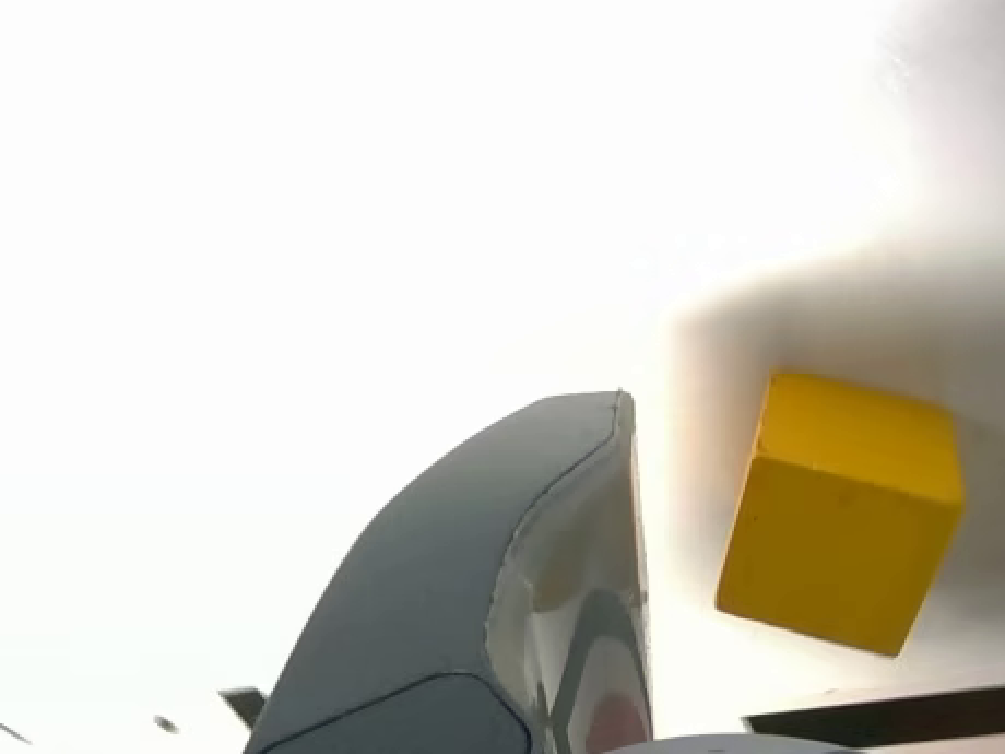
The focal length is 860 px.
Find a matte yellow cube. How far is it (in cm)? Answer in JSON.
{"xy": [842, 508], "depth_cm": 16.3}
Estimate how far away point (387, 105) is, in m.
0.184
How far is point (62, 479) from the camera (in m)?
0.274
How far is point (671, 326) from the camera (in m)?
0.195
